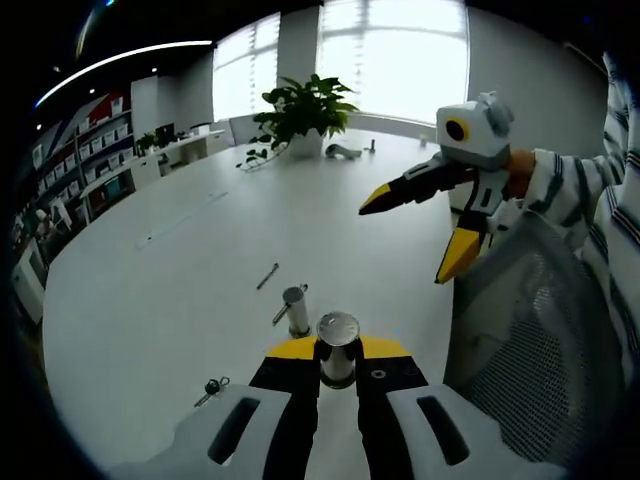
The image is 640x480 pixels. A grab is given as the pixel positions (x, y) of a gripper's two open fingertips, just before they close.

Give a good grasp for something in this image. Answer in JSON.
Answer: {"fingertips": [[266, 313], [325, 320]]}

